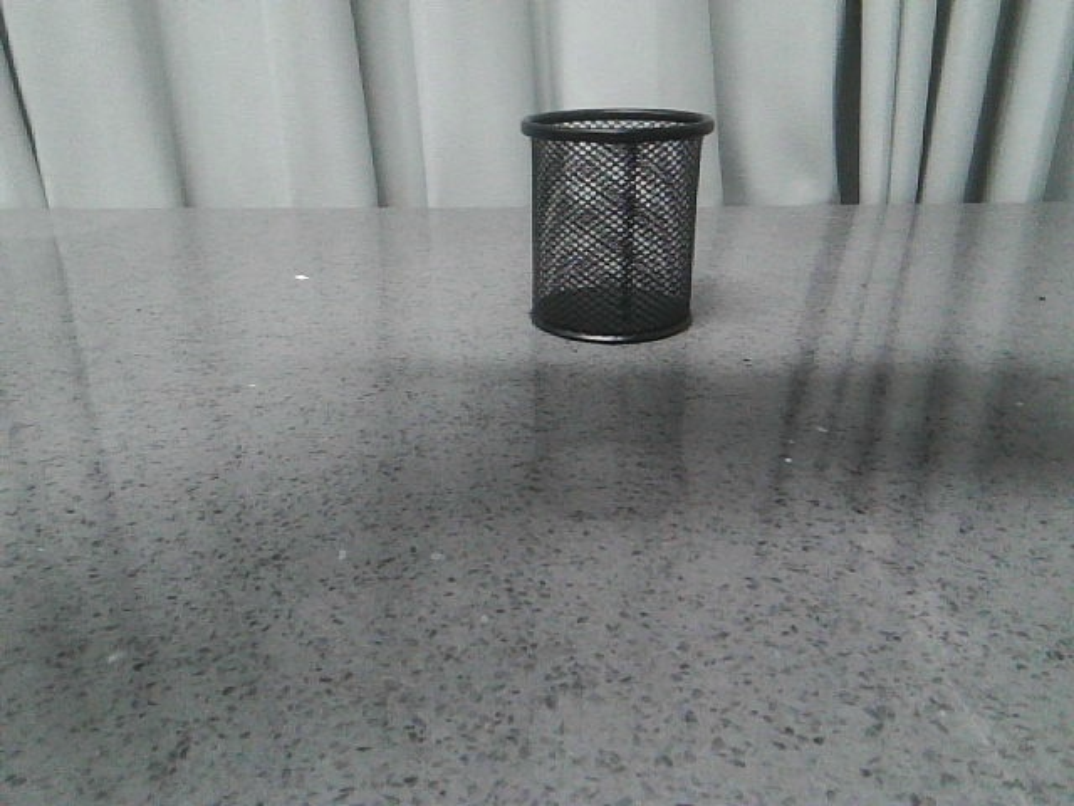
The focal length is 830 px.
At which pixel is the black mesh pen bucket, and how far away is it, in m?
(623, 276), 0.371 m
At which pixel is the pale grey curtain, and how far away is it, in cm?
(104, 103), 63.7 cm
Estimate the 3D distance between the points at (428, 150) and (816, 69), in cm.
31.7
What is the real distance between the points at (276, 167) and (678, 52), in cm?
34.3
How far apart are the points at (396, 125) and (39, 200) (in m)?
0.29
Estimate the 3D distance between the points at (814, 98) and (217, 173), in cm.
50.1
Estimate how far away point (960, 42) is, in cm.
65.1
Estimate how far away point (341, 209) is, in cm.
67.1
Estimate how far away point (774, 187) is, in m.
0.70
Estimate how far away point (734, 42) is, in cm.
67.6
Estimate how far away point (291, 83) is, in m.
0.63
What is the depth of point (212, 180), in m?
0.70
